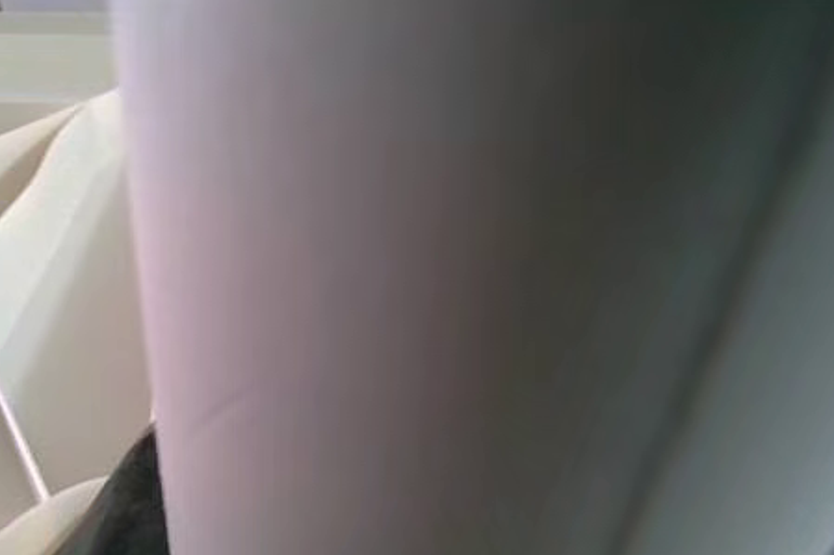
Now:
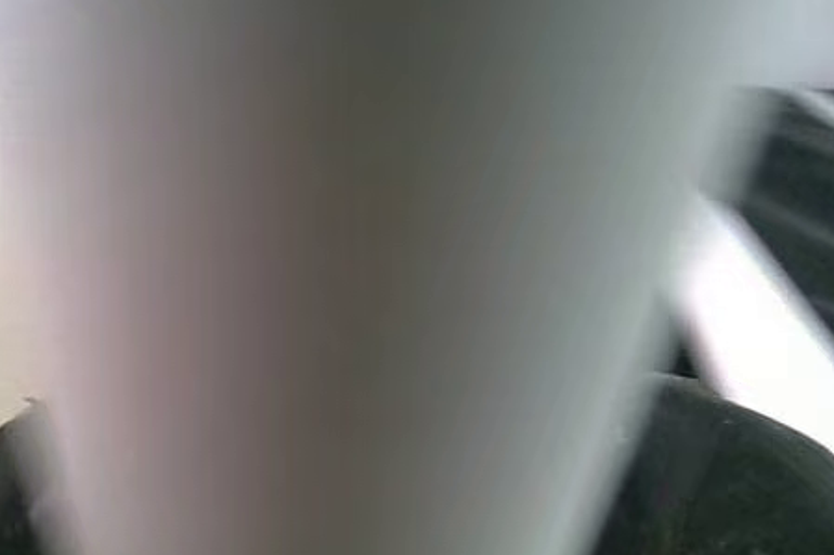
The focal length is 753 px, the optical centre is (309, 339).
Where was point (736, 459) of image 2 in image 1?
on the gripper
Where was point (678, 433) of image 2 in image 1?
on the gripper
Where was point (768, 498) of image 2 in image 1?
on the gripper
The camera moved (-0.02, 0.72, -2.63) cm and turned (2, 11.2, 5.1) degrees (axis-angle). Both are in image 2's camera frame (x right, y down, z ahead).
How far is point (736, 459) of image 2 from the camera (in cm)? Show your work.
Match in image 1: it moves with the camera, so can't triangulate
Depth ≈ 7.1 cm
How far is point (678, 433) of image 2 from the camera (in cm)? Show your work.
Match in image 1: it moves with the camera, so can't triangulate
Depth ≈ 7.5 cm
